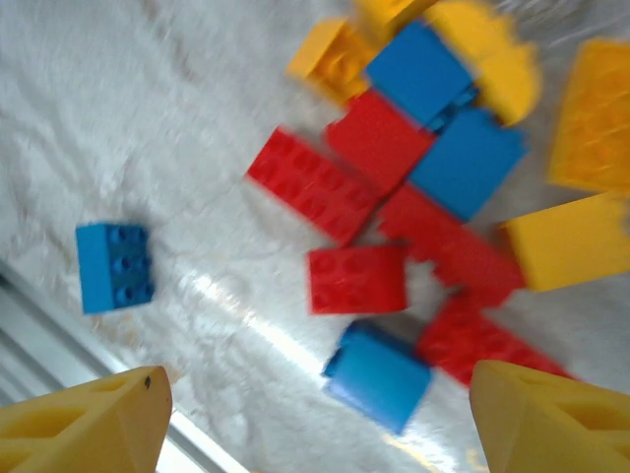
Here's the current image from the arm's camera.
Q1. Looking from the camera, on which side of the orange-yellow lego at (592, 158) would you find the blue lego at (114, 261), right or left? Return JSON.
A1. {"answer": "left"}

Q2. Would the right arm have the shorter reach to the orange-yellow lego at (592, 158), if arms stood at the photo's left and right edges? Return JSON.
A2. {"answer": "yes"}

Q3. Scanning sideways across the image, starting from which edge, right or left, would the blue lego at (114, 261) turn up sooner? Return JSON.
A3. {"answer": "left"}

